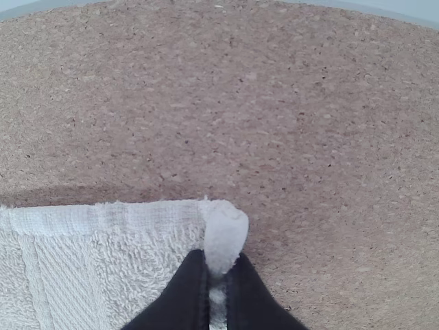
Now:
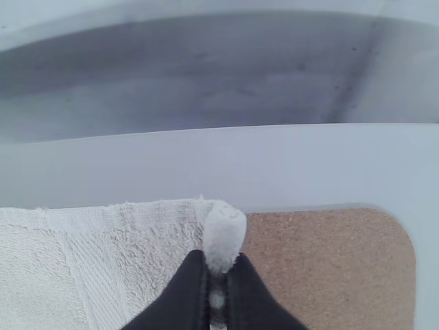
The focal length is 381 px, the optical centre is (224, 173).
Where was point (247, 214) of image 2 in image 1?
[283, 4]
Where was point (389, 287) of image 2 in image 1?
out of view
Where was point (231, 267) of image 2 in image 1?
on the gripper
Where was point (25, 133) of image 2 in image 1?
out of view
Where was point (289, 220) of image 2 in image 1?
[365, 28]
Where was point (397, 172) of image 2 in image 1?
out of view
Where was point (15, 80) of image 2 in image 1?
out of view
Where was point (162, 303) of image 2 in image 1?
on the gripper
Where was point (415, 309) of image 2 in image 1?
out of view
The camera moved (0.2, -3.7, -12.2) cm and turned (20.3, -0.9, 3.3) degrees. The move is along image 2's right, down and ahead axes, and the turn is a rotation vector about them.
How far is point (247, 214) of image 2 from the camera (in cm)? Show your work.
In image 1: (283, 4)
Lens distortion: too large to triangulate
Depth by eye: about 22.9 cm
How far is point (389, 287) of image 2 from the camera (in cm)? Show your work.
In image 1: out of view, so can't triangulate
Depth by eye: about 21.3 cm
